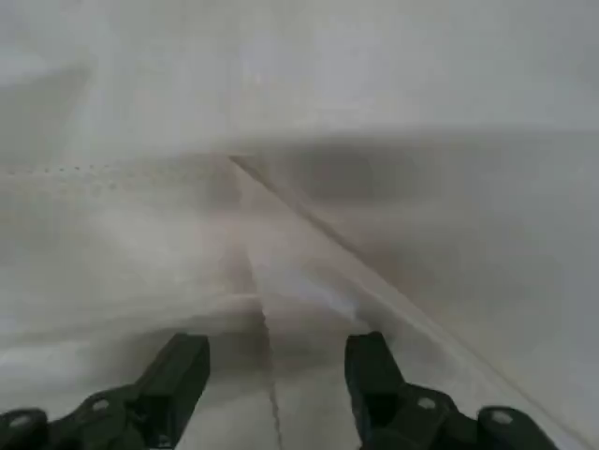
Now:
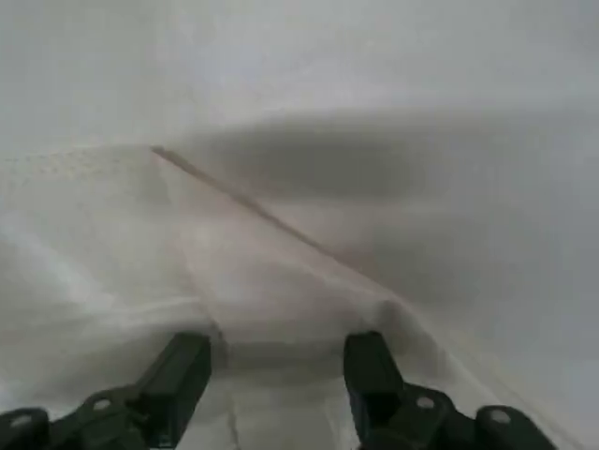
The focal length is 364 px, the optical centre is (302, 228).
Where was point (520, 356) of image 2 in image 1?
[542, 358]
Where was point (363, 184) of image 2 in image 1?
[412, 200]
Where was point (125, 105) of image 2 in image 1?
[209, 124]
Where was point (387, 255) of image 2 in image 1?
[429, 263]
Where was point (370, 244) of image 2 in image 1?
[414, 253]
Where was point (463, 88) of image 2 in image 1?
[503, 121]
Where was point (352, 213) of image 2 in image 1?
[400, 225]
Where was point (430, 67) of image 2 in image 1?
[476, 102]
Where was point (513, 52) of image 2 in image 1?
[547, 93]
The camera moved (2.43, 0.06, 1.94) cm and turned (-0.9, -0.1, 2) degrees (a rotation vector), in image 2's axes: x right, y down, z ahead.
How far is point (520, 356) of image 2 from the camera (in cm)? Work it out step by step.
In image 1: (542, 358)
Lens distortion: small
With the camera's turn undone = (542, 358) rotated by (0.9, 0.1, -2) degrees = (546, 343)
Parallax in x = 546 - 520 = 26 px
Pixels from centre = 546 - 302 = 244 px
Depth = (focal length × move right - pixels from centre × move ahead) / parallax = (364 × 2.43 - 244 × 1.94) / 26 = (884.52 - 473.36) / 26 = 411.16 / 26 = 15.8 cm
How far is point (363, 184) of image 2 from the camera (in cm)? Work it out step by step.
In image 1: (412, 200)
Lens distortion: small
With the camera's turn undone = (412, 200) rotated by (0.9, 0.1, -2) degrees = (412, 190)
Parallax in x = 412 - 363 = 49 px
Pixels from centre = 412 - 302 = 110 px
Depth = (focal length × move right - pixels from centre × move ahead) / parallax = (364 × 2.43 - 110 × 1.94) / 49 = (884.52 - 213.4) / 49 = 671.12 / 49 = 13.7 cm
